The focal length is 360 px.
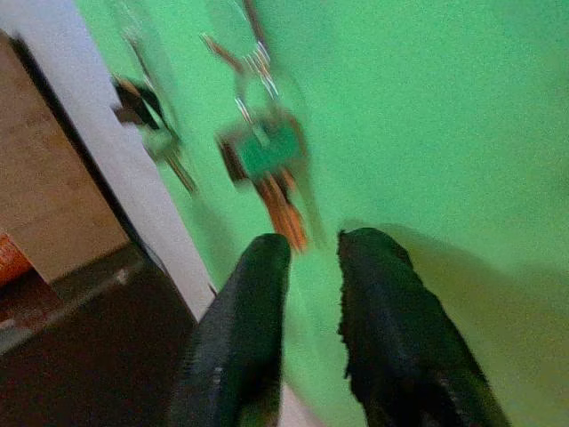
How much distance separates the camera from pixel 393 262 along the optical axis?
0.082 m

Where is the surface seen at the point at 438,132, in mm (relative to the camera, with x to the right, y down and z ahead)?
(31, -15, 72)

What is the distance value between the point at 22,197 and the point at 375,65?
2.315 feet

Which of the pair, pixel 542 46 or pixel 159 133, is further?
pixel 159 133

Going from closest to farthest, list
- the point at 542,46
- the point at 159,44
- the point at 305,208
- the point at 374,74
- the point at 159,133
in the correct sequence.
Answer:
the point at 542,46
the point at 374,74
the point at 305,208
the point at 159,44
the point at 159,133

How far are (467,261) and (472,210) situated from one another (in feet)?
0.046

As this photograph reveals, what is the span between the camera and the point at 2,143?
1.889 feet

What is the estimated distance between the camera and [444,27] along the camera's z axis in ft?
0.205

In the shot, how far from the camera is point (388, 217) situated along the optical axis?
94mm

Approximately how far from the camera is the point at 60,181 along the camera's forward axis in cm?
62.5

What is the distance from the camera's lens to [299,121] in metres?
0.103

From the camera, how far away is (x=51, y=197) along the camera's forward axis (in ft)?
2.053

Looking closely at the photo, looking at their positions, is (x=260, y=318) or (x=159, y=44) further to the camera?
(x=159, y=44)

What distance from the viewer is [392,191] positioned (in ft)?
0.292

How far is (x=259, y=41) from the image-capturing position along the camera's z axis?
0.098 m

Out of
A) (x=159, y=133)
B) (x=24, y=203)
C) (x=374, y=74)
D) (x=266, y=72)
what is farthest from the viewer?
(x=24, y=203)

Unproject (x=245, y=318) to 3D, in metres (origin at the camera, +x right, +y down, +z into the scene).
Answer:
(-0.007, 0.020, 0.065)

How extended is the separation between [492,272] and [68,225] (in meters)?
0.722

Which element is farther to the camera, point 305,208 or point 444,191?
point 305,208

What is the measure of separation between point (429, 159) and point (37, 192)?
70.5cm

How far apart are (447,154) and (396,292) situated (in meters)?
0.030

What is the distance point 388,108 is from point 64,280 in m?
0.748

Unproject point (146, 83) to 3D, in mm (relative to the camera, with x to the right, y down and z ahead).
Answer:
(-73, -66, 189)
